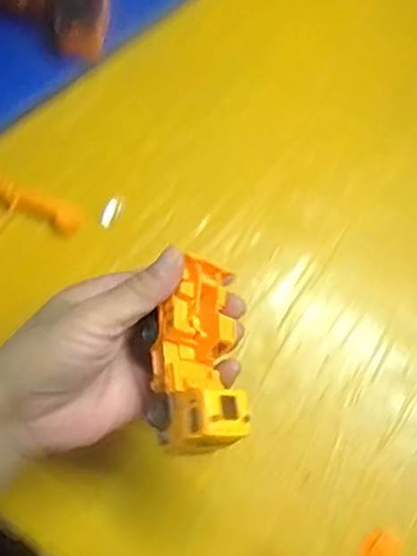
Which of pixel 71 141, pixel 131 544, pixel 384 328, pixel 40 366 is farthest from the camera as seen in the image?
pixel 71 141

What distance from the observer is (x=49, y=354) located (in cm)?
31.1

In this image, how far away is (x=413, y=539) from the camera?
0.381 m

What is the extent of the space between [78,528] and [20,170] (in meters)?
0.266

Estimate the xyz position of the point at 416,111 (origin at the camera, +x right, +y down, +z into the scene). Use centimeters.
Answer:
(18.1, -14.4, 50.2)

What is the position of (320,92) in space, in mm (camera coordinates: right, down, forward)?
(98, -163, 510)

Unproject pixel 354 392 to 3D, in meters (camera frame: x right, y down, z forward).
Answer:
(0.102, 0.080, 0.416)

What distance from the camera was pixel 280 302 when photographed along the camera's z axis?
0.439 metres

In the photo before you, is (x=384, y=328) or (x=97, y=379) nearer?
(x=97, y=379)

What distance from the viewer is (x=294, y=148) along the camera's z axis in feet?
1.618

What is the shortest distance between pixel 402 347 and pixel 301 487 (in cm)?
12.2

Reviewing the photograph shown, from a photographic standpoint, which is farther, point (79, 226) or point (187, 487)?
point (79, 226)

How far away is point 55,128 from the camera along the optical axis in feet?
1.625

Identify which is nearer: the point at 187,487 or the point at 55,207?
the point at 187,487

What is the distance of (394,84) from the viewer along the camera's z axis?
0.512 metres

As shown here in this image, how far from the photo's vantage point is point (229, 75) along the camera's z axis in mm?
517

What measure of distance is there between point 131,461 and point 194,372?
0.355 ft

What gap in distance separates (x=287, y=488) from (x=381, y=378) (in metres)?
0.101

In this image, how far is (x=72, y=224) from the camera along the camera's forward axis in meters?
0.458

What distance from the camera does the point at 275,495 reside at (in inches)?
15.34

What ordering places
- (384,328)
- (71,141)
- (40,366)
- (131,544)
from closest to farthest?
(40,366) → (131,544) → (384,328) → (71,141)

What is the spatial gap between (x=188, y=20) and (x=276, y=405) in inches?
13.97

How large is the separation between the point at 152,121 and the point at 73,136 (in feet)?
0.220
